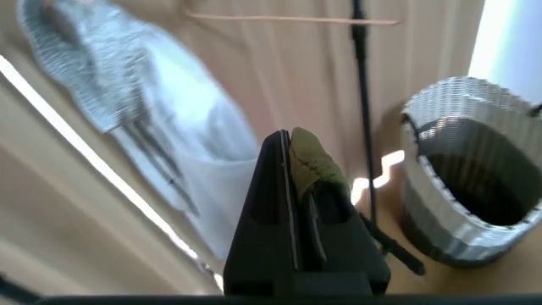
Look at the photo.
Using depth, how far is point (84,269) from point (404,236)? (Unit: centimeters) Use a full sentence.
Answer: The vector from point (84,269) to point (404,236) has a length of 104.6 centimeters.
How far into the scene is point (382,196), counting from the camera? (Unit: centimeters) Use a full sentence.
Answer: The estimated depth of point (382,196) from the camera is 115.2 centimeters.
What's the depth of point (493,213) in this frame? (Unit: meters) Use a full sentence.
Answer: Point (493,213) is at a depth of 1.007 meters.
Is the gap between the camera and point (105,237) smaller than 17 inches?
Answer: no
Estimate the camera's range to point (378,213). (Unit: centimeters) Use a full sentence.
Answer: The depth of point (378,213) is 111.5 centimeters.
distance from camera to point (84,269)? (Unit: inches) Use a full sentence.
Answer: The camera sees point (84,269) at a depth of 26.6 inches.
